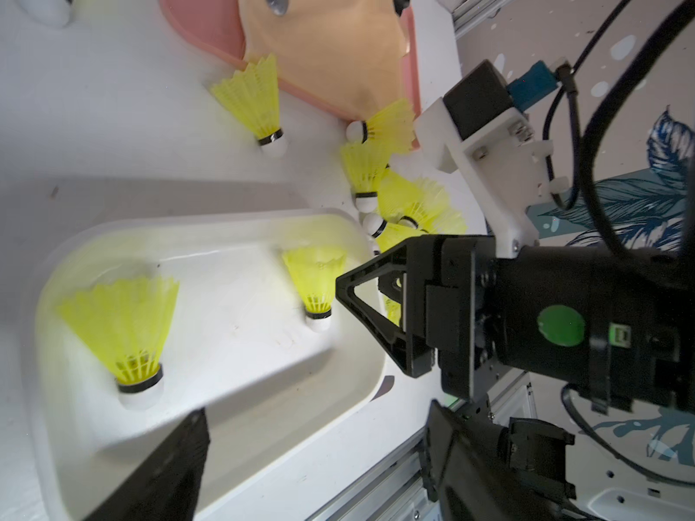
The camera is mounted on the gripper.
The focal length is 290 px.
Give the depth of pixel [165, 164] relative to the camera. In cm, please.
22.2 centimetres

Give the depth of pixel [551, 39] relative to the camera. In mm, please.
607 millimetres

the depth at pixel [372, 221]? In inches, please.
14.4 inches

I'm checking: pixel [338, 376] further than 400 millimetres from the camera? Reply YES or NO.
NO

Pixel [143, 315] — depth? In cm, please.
18.1 centimetres

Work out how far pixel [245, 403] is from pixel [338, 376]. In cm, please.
9.3 centimetres

